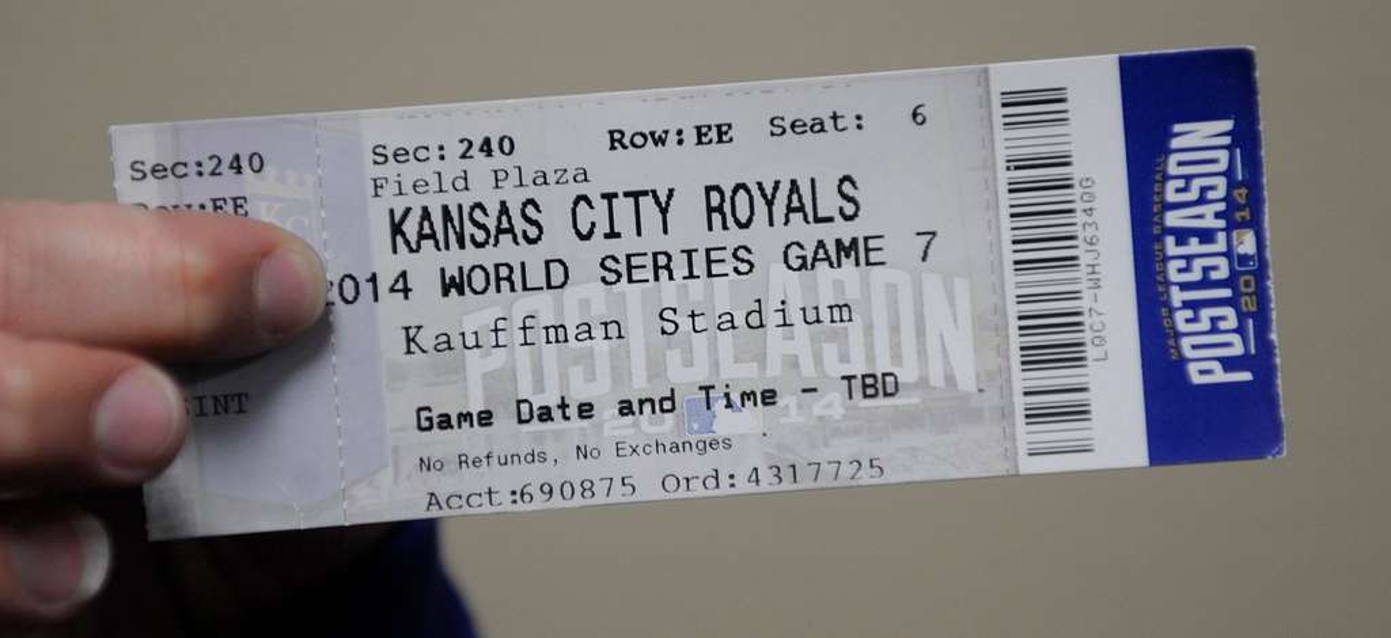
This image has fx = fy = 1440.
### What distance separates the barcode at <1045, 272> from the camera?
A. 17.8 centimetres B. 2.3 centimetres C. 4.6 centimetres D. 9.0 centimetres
A.

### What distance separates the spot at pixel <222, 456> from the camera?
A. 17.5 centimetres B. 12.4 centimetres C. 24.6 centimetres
A.

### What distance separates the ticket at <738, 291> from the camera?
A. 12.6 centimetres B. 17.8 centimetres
B.

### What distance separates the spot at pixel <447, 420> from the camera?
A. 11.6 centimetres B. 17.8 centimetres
B.

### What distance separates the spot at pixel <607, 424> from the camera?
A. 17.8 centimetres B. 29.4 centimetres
A.

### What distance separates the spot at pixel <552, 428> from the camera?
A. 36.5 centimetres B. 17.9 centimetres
B.

